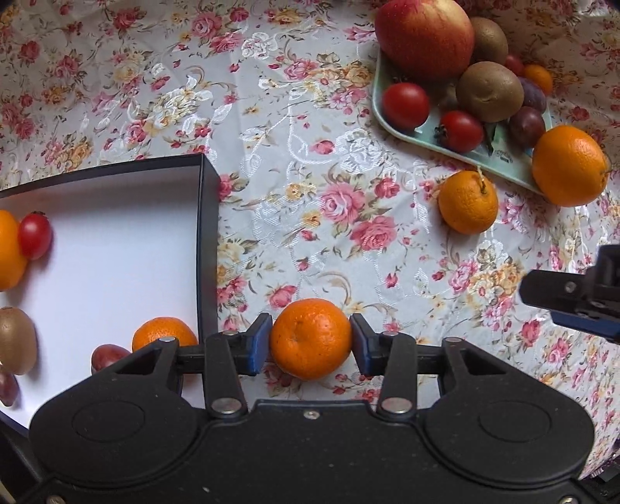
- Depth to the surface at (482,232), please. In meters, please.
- 0.171 m
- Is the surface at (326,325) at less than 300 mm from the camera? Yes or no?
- yes
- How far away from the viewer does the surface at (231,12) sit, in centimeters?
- 18.4 cm
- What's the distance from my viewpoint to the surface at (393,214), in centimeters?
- 18.5 cm
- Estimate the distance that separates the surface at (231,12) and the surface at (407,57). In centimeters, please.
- 16.1 cm
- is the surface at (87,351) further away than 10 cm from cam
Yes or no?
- yes
